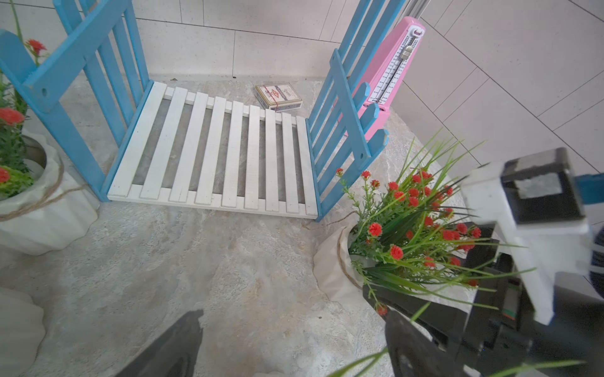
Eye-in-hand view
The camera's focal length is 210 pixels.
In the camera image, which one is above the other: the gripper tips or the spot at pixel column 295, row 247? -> In the camera image, the spot at pixel column 295, row 247 is above the gripper tips.
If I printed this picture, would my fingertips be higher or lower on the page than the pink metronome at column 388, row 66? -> The fingertips are lower in the picture.
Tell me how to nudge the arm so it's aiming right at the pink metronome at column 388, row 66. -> Move 172 mm right and 111 mm up.
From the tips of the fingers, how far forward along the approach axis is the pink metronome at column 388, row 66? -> That'd be 381 mm.
